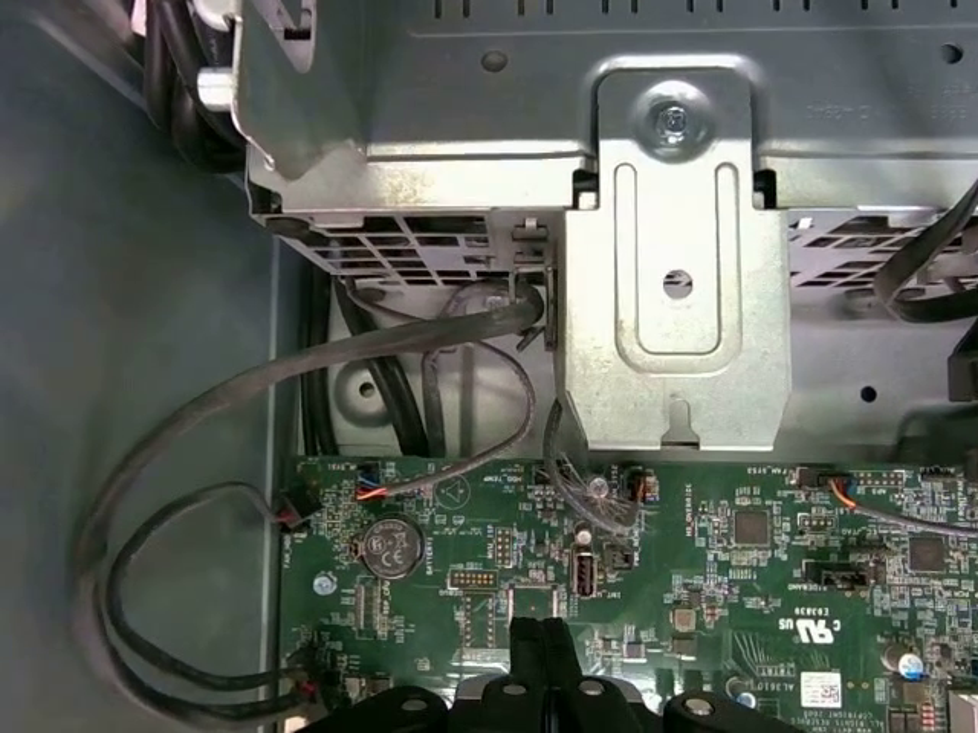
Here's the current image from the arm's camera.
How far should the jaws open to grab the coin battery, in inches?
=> 0.8 in
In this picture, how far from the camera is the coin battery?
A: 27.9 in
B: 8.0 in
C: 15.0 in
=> B
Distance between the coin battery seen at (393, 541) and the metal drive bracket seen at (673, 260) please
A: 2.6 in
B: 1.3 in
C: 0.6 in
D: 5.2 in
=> D
